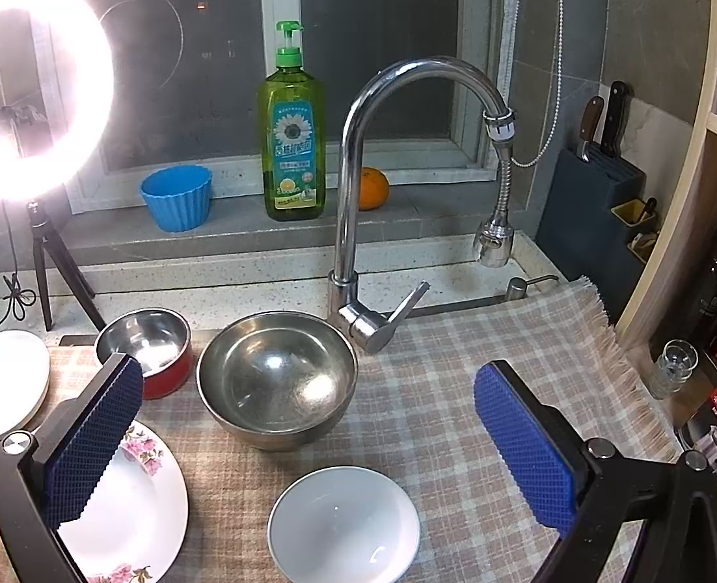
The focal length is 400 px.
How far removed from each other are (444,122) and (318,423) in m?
0.60

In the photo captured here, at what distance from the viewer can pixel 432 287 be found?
0.61 meters

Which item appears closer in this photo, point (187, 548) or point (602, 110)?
point (187, 548)

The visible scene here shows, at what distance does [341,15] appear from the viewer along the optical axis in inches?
20.10

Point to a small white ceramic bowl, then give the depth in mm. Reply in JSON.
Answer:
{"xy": [343, 531], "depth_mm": 286}

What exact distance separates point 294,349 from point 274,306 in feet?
0.58

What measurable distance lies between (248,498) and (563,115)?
0.64 m

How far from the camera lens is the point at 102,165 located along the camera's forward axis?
21.39 inches

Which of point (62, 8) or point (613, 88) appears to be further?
point (613, 88)

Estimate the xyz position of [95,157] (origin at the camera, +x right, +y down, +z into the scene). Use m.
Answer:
(-0.429, -0.213, 0.529)

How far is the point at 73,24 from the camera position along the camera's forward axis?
251 mm

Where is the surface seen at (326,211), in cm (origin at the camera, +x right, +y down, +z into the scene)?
(-4.7, -11.9, 59.4)

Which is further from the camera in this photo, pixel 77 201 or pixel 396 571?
pixel 77 201

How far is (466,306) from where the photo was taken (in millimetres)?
565

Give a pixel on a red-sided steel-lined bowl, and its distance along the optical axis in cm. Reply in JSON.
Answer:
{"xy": [148, 349], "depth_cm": 41.0}

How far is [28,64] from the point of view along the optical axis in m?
0.37

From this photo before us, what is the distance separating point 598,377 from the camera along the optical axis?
0.44m

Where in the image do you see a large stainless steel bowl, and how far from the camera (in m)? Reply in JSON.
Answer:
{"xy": [278, 381], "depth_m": 0.384}

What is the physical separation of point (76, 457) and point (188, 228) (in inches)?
20.86

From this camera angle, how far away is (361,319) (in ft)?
1.47
